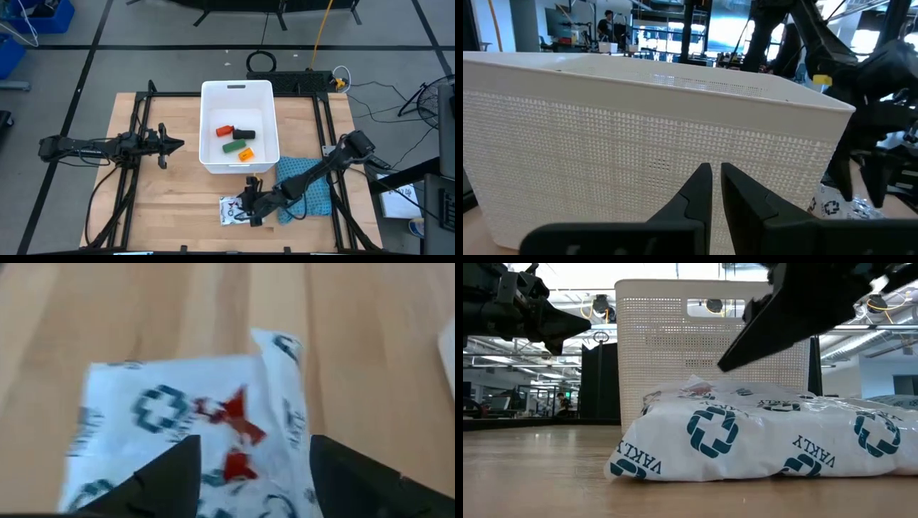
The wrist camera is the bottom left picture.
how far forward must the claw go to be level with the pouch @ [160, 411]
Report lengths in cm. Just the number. 3.5
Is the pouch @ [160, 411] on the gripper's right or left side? left
